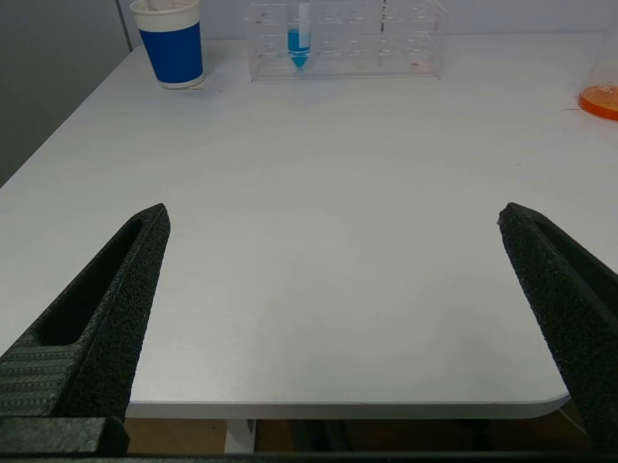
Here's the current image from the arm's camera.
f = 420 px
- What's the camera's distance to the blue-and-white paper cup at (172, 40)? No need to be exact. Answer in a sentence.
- The blue-and-white paper cup at (172, 40) sits about 477mm away.
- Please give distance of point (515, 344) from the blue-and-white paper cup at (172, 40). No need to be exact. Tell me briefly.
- Around 462mm, point to point.
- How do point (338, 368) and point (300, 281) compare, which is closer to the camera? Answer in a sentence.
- It looks like point (338, 368) is nearer.
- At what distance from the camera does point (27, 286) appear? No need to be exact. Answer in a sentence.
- I'd estimate 280mm.
